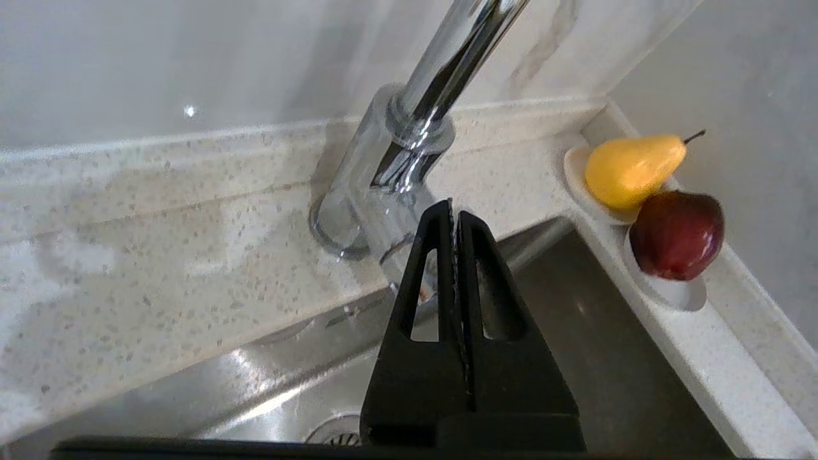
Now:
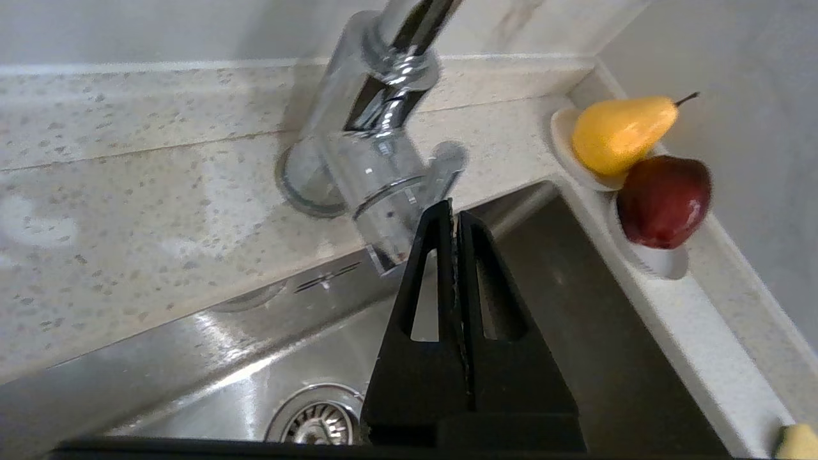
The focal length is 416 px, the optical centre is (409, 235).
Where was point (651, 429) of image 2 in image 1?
out of view
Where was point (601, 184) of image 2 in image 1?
[614, 218]
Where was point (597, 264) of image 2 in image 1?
[613, 296]
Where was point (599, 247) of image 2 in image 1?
[615, 279]
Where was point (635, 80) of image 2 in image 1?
[645, 118]
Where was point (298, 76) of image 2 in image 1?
[329, 134]
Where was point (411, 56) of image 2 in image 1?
[430, 121]
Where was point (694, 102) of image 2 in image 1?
[703, 139]
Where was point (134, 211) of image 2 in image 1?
[190, 257]
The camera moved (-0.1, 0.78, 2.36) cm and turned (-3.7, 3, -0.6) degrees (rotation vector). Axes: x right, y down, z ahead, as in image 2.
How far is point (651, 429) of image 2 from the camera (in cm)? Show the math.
Match in image 1: out of view, so can't triangulate
Estimated depth ≈ 40.8 cm
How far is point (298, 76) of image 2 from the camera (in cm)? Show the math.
Match in image 1: (329, 134)
Lens distortion: small
With the camera's turn undone = (329, 134) rotated by (3.7, -3, 0.6) degrees = (306, 103)
Disparity in y = 103 - 76 = 27 px
Pixels from centre = 103 - 235 = -132 px
Depth = (focal length × move down - pixels from centre × move ahead) / disparity = (416 × 0.78 - (-132) × 2.36) / 27 = (324.48 - (-311.52)) / 27 = 636 / 27 = 23.6 cm
